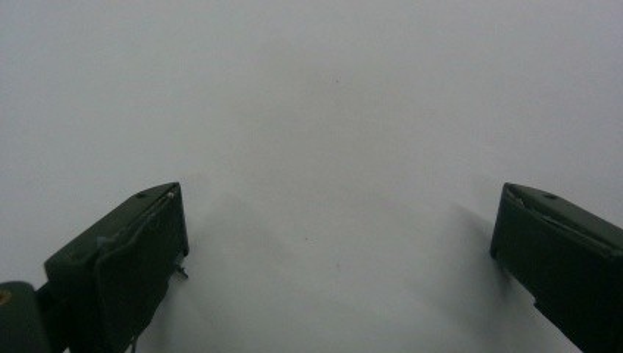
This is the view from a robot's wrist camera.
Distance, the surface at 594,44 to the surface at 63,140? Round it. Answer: approx. 0.22 meters
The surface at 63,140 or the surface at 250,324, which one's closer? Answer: the surface at 250,324
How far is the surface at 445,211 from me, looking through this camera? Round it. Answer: approx. 0.11 meters
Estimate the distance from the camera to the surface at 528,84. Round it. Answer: approx. 0.13 meters
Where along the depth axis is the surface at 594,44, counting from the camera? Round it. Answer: approx. 0.14 meters
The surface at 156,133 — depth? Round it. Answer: approx. 0.12 meters
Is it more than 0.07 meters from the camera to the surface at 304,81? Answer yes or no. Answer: yes
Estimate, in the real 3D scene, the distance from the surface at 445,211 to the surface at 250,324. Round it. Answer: approx. 0.07 meters
